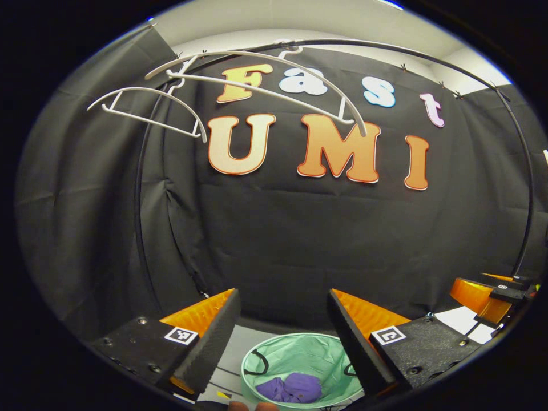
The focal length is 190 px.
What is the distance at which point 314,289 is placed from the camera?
0.788m

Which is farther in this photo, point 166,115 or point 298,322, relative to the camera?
point 298,322

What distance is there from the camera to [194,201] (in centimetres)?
83.0

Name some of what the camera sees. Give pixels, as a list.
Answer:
- green hamper (320, 357)

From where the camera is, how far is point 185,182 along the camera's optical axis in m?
0.794

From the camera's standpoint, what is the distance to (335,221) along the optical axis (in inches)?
28.45

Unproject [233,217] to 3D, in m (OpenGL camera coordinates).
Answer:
(-0.184, -0.062, -0.804)

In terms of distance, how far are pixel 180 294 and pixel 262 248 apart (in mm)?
505

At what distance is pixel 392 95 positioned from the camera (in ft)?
1.967

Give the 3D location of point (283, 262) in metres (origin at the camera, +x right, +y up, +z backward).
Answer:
(0.043, -0.293, -0.793)

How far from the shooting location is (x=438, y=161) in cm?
54.7

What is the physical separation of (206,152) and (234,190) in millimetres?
250

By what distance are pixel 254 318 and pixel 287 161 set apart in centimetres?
98.8

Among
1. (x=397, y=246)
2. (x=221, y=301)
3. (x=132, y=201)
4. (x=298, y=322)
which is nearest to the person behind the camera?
(x=221, y=301)

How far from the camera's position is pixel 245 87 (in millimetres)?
206

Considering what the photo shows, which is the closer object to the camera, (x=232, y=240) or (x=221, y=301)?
(x=221, y=301)

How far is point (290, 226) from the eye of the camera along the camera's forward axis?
758 mm

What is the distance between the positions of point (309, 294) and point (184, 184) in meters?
0.860
